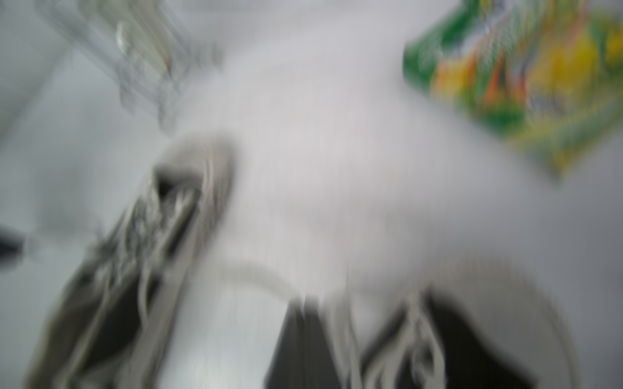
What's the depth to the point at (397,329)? About 14.0 cm.
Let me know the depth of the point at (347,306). About 18.0 cm.
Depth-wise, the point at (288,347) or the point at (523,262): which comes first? The point at (288,347).
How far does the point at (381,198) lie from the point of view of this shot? About 20.1 cm.
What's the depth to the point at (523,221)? About 16.7 cm.
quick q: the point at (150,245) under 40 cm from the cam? Yes.
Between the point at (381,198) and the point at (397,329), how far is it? About 10.0 cm.
